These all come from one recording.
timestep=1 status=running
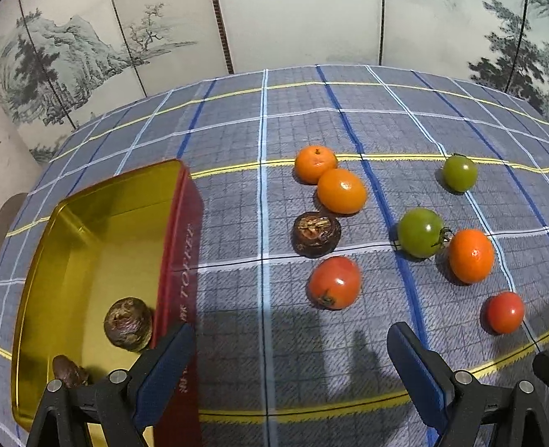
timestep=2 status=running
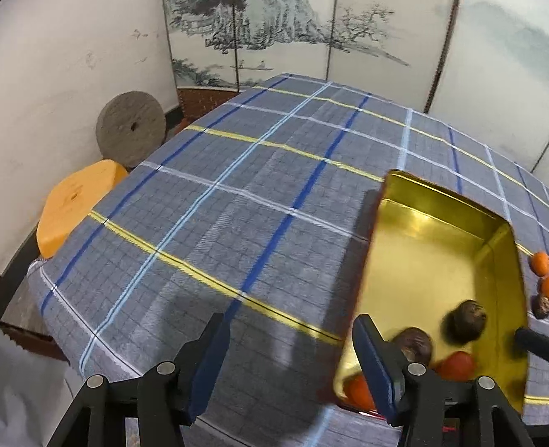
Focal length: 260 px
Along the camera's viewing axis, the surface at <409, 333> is 16.0 centimeters out.
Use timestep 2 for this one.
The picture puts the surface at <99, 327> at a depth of 18.8 centimeters.
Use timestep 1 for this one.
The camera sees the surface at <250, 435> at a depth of 11.5 centimeters.
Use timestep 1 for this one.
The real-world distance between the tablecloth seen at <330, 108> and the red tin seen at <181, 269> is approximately 28.5 centimeters.
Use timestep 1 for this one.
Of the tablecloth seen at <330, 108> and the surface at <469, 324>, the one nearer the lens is the surface at <469, 324>.
